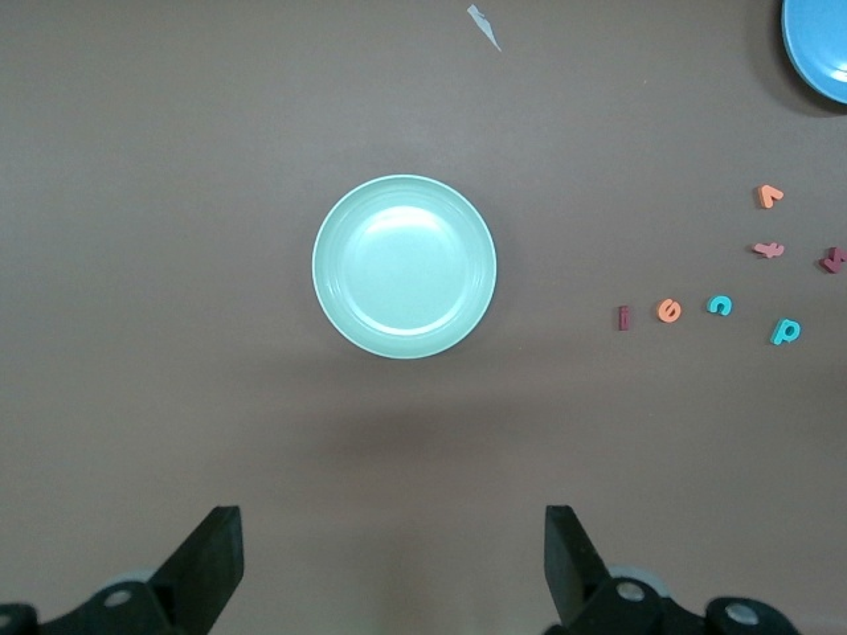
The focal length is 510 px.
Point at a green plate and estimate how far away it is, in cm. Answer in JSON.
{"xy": [404, 261], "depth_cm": 57.0}
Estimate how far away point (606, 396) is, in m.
0.603
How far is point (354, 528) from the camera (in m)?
0.625
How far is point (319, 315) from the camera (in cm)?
58.2
